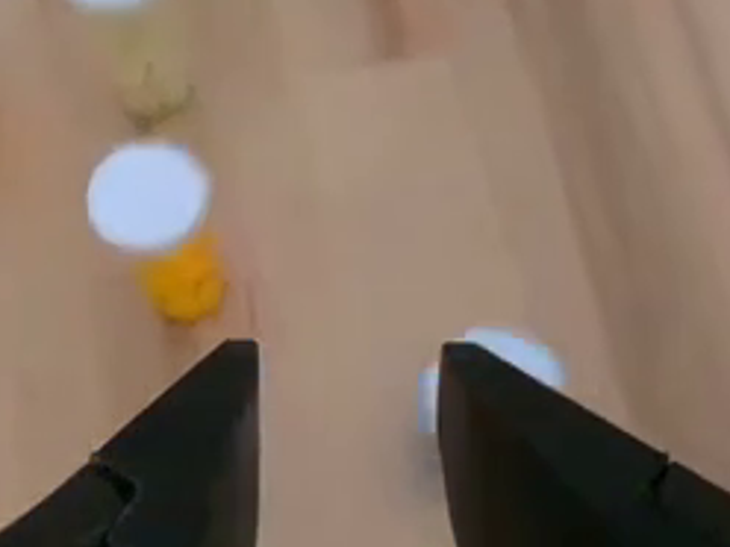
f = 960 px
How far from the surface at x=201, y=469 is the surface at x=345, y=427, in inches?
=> My estimate is 7.1 in.
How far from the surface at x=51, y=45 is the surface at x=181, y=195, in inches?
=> My estimate is 4.6 in.
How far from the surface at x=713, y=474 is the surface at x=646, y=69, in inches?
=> My estimate is 4.6 in.
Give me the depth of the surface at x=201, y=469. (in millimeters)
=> Close to 73 mm.
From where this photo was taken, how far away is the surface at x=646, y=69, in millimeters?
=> Approximately 290 mm.
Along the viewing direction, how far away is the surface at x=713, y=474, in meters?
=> The camera is 0.248 m from the surface at x=713, y=474.
